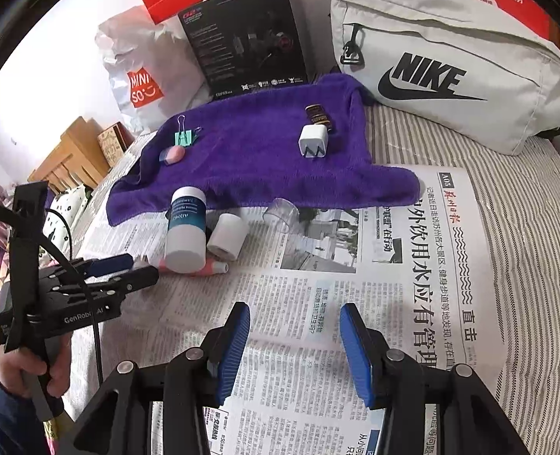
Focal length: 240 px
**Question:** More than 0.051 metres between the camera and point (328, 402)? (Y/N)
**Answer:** Y

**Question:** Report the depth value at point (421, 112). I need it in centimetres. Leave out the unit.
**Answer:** 25.5

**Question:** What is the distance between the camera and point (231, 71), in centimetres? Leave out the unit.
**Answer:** 40.0

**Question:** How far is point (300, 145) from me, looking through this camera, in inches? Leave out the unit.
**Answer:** 9.7

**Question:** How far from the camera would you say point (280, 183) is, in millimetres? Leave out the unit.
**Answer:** 204

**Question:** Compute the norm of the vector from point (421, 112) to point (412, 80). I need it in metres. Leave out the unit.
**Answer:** 0.048

